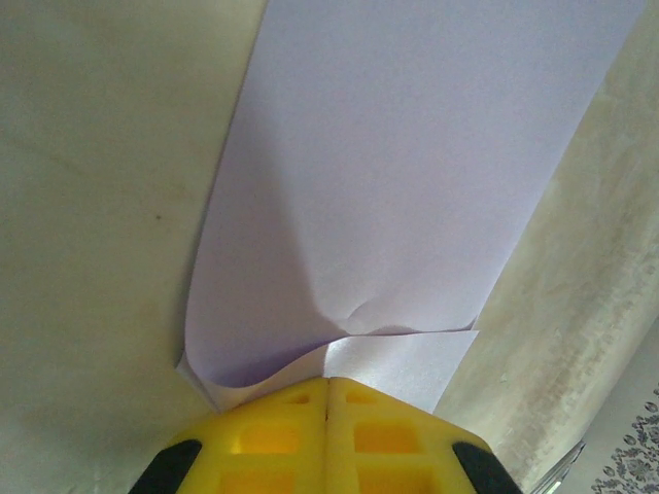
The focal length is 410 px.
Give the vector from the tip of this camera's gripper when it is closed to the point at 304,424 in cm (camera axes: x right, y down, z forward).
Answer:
(-0.4, -0.4, -2.5)

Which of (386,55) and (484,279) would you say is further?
(484,279)

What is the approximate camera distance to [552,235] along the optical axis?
14.8cm

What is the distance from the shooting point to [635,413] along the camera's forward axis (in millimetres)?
578

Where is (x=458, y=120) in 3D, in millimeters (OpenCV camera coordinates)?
(28, -27, 83)

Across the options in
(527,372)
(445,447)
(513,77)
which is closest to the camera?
(445,447)

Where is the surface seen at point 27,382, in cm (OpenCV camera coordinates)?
(-3.8, 1.7, 5.1)

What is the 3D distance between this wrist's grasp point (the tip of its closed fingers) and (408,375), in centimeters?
3.5

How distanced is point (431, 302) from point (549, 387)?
208mm

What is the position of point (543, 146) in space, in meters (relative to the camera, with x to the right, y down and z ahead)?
(0.062, -0.029, 0.113)

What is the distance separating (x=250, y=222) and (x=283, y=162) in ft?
0.034

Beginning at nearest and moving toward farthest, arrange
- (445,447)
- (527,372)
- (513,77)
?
(445,447) < (513,77) < (527,372)

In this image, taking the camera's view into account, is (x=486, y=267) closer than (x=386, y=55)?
No

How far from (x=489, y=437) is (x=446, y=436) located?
0.183 meters

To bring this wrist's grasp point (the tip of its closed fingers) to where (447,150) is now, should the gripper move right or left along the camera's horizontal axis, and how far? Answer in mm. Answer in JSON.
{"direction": "right", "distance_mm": 25}

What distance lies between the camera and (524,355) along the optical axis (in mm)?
193

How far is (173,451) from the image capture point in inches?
2.37

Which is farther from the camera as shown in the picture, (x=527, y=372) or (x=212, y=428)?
(x=527, y=372)

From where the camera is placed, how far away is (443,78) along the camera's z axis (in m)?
0.076

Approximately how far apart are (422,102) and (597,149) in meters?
0.103

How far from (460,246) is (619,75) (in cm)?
8.1

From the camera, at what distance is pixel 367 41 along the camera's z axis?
62mm

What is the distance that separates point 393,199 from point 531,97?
50 mm

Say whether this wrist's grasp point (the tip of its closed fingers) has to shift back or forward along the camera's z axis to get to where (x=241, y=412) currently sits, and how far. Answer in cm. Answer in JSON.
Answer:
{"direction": "back", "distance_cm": 2.1}

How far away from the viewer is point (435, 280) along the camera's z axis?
0.347 feet

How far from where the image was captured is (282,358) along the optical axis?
7.9cm

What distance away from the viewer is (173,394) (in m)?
0.067
